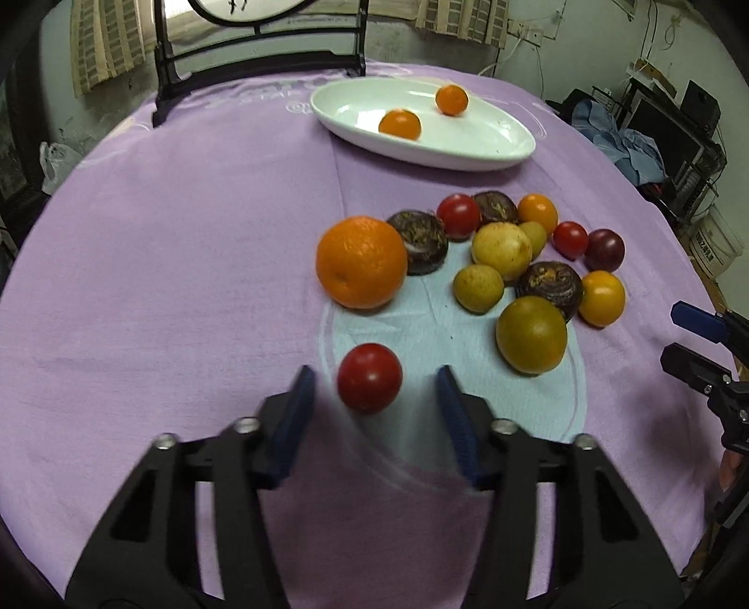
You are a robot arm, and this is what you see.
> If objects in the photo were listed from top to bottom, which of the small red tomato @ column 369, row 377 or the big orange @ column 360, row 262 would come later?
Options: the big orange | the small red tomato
the small red tomato
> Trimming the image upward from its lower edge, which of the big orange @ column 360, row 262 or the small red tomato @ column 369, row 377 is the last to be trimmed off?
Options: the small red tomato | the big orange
the big orange
